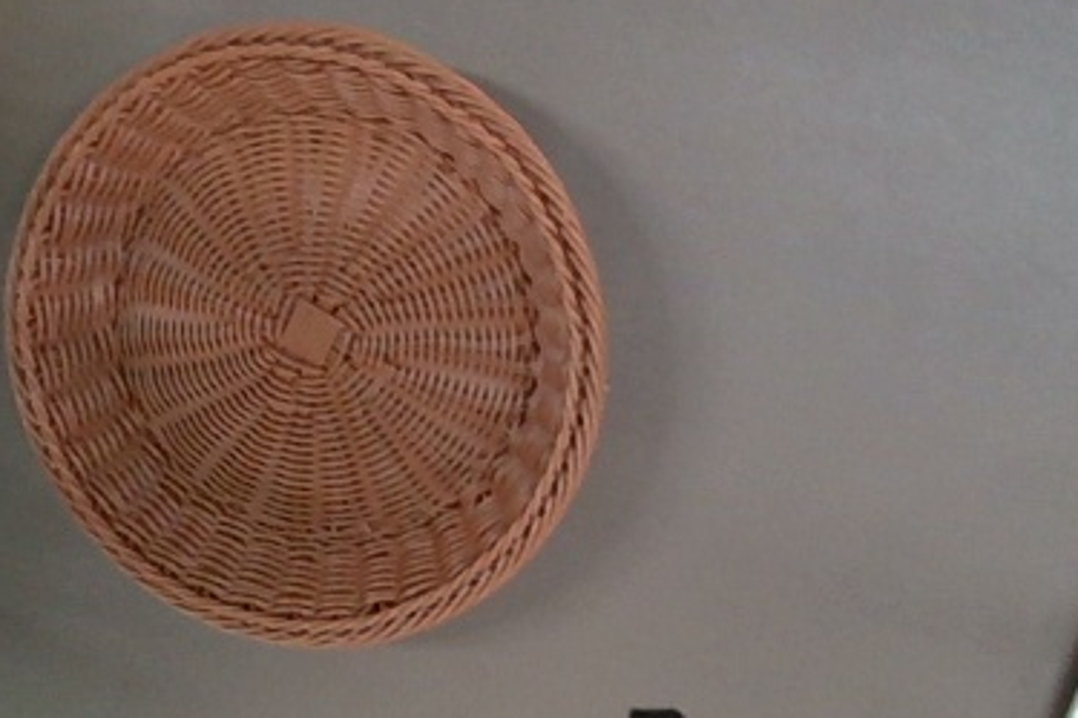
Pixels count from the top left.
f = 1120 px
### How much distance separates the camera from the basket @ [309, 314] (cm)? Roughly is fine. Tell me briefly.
Depth: 55 cm.

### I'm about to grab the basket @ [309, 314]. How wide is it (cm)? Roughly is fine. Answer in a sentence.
It measures about 29 cm.

